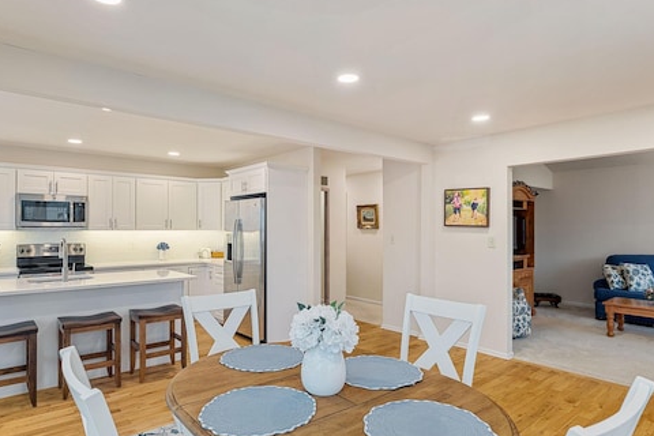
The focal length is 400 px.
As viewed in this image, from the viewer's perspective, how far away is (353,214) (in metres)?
7.80

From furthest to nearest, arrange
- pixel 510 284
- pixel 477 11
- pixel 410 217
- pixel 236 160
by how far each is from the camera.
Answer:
pixel 236 160 > pixel 410 217 > pixel 510 284 > pixel 477 11

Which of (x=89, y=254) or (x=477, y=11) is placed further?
(x=89, y=254)

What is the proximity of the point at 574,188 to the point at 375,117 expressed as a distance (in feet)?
17.9

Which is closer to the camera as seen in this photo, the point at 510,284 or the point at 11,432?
the point at 11,432

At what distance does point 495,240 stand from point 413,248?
1.08 m

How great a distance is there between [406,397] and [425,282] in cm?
376

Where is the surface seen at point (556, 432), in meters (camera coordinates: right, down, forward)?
(1.59, 1.50, 2.76)

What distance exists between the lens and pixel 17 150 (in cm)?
518

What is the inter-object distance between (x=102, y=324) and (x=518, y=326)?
4667 mm

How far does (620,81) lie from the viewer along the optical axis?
2.97 m

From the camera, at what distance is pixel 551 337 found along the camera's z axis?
5.23 meters

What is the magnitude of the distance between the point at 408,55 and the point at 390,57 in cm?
11

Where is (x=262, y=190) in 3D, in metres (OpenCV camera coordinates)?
(-0.78, -0.33, 4.84)

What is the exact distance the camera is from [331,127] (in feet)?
13.5

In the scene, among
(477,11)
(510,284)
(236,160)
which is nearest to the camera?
(477,11)

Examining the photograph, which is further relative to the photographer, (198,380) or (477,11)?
(477,11)

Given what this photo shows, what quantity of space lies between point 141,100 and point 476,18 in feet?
7.21

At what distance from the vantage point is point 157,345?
3.66 m

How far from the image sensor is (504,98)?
3359mm

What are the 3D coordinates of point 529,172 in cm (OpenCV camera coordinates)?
(350, -78, 709)

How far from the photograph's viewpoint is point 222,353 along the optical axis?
6.73ft

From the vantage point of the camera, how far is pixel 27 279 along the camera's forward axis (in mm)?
3651
